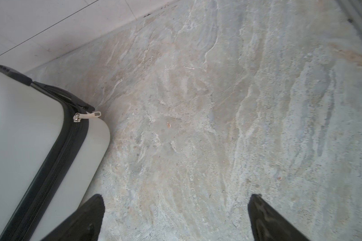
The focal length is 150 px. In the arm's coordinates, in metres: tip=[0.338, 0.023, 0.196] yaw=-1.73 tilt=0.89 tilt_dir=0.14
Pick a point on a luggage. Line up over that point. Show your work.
Luggage: at (11, 135)
Spot straight below the gripper: (208, 188)
Offset right in the image ≈ -0.218 m
Offset up in the image ≈ 0.064 m
Image right, in the arm's axes = (cos(yaw), sin(yaw)) = (cos(-1.73), sin(-1.73)) = (-0.159, -0.987)
Image up, in the arm's axes = (-sin(yaw), cos(yaw)) = (0.987, -0.159)
Move = offset right × image right + offset up × image up = -0.218 × (-0.159, -0.987) + 0.064 × (0.987, -0.159) = (0.098, 0.205) m
Target = tip + move = (0.338, 0.023) + (0.098, 0.205) = (0.436, 0.228) m
Distance to move = √(0.098² + 0.205²) = 0.227 m
Lined up before the move (within 0.02 m)? 0.227 ≥ 0.02, so no
